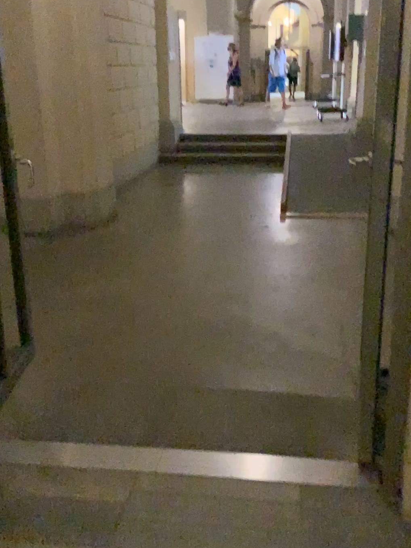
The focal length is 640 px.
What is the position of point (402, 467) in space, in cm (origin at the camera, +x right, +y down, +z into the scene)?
(66, 65, 216)

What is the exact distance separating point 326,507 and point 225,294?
215 centimetres

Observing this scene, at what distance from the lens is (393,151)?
2.07 meters

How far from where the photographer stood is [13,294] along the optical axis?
10.3 feet

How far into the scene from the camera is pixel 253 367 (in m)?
3.27

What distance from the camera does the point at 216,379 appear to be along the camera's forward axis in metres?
3.14

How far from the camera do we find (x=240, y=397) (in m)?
2.95

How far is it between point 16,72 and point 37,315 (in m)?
2.01

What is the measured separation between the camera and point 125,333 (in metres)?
3.68

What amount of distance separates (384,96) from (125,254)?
10.2ft

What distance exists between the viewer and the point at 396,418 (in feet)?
7.22

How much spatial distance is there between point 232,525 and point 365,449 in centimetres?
62

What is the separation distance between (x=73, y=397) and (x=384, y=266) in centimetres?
156

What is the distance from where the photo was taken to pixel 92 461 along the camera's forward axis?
8.22 feet

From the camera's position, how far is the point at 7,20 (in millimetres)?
4554

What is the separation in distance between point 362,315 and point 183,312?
178 centimetres

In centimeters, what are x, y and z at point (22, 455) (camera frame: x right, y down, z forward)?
(-72, 71, 256)

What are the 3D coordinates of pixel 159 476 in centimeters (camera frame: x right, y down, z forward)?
(-17, 75, 241)
